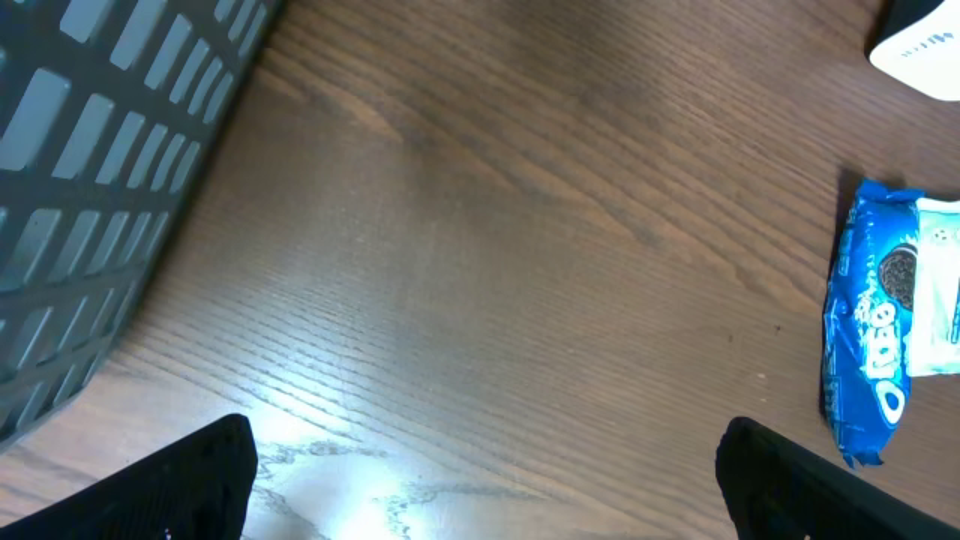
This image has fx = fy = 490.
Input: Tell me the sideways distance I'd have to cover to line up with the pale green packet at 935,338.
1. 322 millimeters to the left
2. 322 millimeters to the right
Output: 2.
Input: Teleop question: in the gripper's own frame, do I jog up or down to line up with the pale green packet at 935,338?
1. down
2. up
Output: 1.
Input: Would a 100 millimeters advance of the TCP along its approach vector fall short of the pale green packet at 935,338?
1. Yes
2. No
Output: 1.
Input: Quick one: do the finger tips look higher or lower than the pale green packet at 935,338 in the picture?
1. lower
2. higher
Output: 1.
